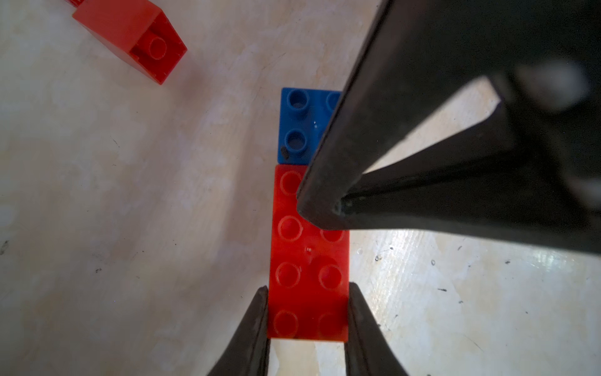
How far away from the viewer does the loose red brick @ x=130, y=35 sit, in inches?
That's 4.7 inches.
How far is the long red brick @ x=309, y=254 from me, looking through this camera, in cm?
Roughly 8.2 centimetres from the viewpoint.
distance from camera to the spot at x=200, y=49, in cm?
15.3 centimetres.
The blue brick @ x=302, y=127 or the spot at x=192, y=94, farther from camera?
The spot at x=192, y=94, I'd say.
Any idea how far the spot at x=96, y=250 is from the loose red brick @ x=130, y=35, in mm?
Approximately 122 millimetres.
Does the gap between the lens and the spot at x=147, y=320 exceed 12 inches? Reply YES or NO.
NO
